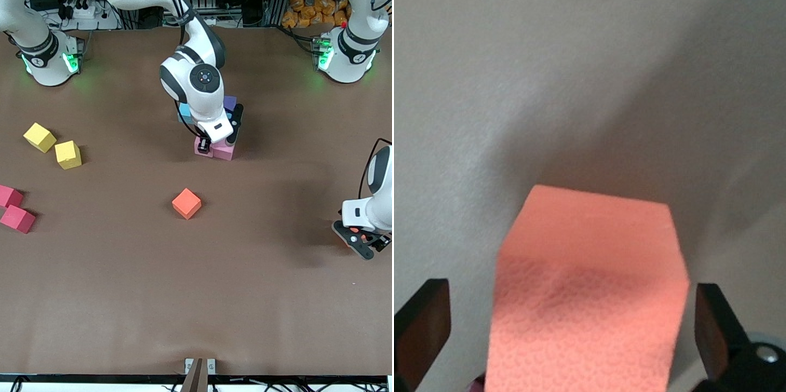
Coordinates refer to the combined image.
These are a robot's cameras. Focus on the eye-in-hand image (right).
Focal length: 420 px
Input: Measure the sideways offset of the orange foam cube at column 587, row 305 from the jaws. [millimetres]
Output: Approximately 7 millimetres right.
